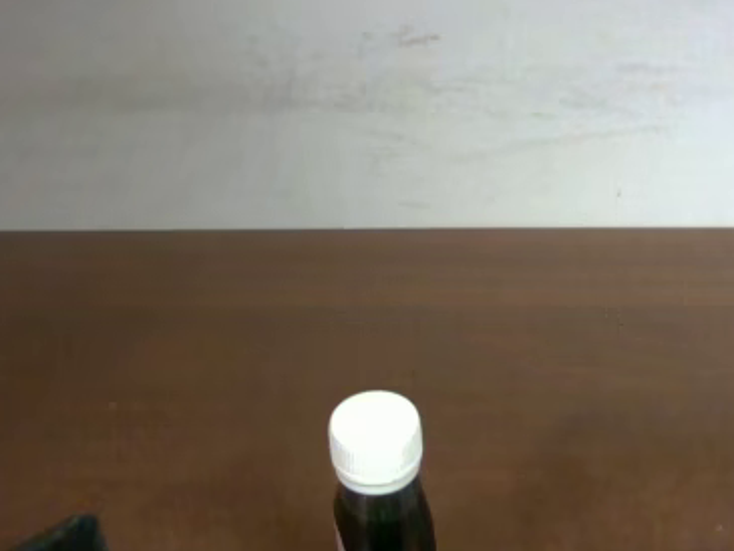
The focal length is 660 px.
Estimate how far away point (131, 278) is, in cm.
54.6
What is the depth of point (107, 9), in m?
0.54
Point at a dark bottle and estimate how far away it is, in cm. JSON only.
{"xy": [375, 427], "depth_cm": 20.8}
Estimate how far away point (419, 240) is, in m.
0.60
